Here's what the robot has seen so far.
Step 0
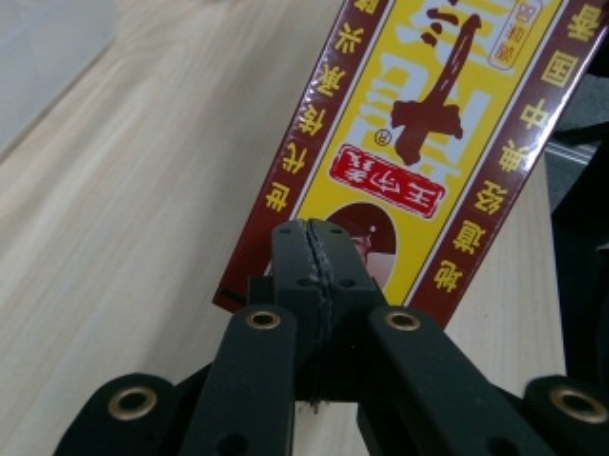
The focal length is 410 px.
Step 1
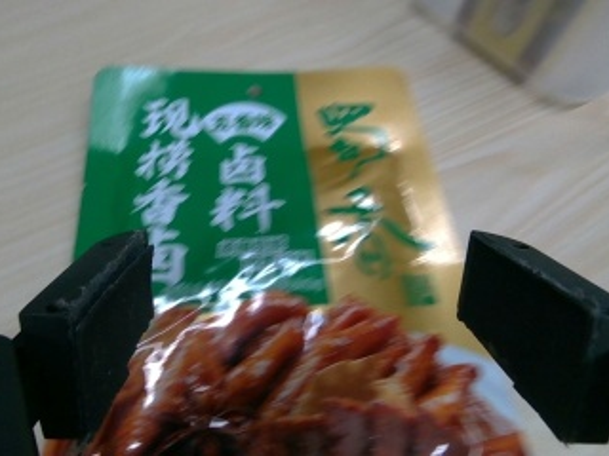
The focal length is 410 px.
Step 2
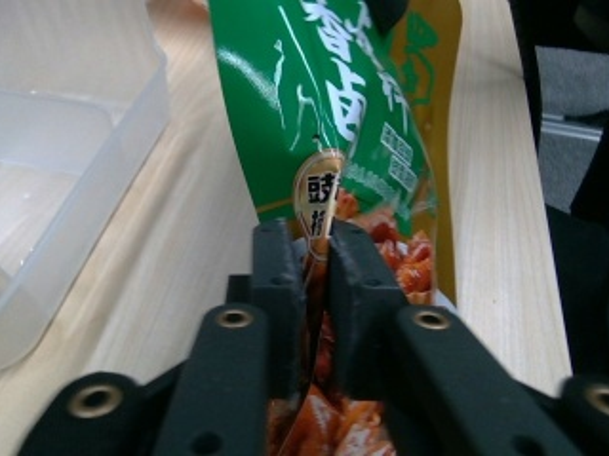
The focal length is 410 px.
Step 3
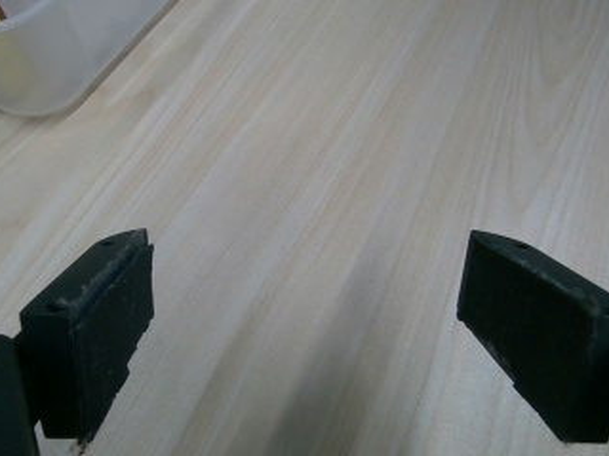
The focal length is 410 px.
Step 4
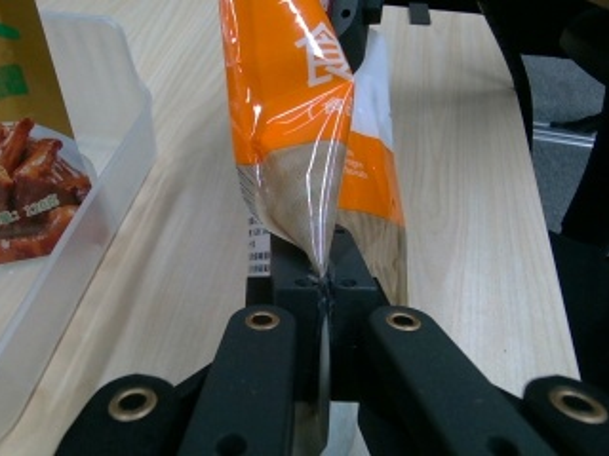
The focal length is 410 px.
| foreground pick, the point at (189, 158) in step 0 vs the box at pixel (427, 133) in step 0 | the box at pixel (427, 133) in step 0 |
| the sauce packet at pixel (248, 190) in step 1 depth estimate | 18 cm |
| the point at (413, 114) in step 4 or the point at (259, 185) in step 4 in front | the point at (259, 185) in step 4 |
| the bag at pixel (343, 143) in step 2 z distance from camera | 12 cm |
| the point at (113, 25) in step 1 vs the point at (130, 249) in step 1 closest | the point at (130, 249) in step 1 |
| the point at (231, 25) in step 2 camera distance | 10 cm |
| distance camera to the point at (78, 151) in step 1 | 20 cm |
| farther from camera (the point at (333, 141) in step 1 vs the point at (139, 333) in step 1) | the point at (333, 141) in step 1 |
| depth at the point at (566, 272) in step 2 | 32 cm |
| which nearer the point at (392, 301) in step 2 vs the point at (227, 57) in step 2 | the point at (392, 301) in step 2 |
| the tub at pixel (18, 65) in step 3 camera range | 14 cm |
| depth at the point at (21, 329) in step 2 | 18 cm |
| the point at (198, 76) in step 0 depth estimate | 24 cm |
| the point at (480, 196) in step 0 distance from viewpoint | 13 cm |
